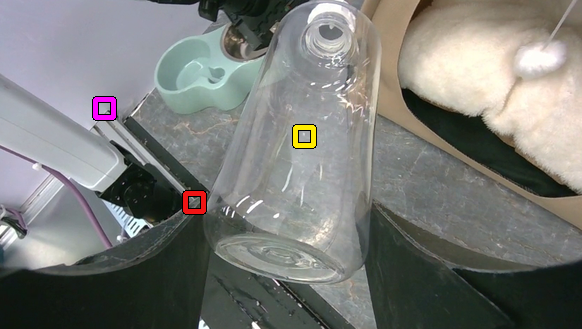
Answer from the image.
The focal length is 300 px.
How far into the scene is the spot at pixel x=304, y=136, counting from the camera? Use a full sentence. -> Measured from the camera, the spot at pixel x=304, y=136 is 0.134 meters away.
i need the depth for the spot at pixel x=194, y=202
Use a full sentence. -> The camera's distance to the spot at pixel x=194, y=202 comes out to 0.132 meters.
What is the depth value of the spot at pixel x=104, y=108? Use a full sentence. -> The spot at pixel x=104, y=108 appears at a camera distance of 0.682 meters.
